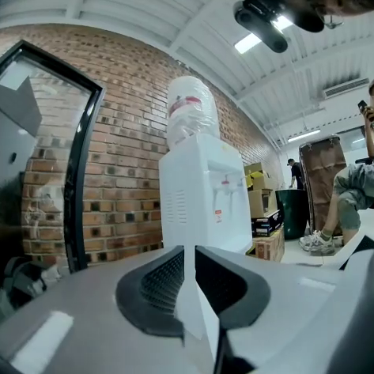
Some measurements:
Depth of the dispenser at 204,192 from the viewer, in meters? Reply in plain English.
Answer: The depth of the dispenser at 204,192 is 0.326 meters.
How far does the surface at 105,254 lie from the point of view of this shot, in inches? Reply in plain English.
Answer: In camera coordinates, the surface at 105,254 has a depth of 17.9 inches.
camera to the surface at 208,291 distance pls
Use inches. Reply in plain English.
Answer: The camera sees the surface at 208,291 at a depth of 2.9 inches.
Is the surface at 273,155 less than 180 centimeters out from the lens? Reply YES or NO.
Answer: NO
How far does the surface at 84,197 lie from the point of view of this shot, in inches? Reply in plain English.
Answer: In camera coordinates, the surface at 84,197 has a depth of 17.7 inches.
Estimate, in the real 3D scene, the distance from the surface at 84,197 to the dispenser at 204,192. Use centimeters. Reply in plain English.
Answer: The actual distance between the surface at 84,197 and the dispenser at 204,192 is close to 53.1 centimeters.
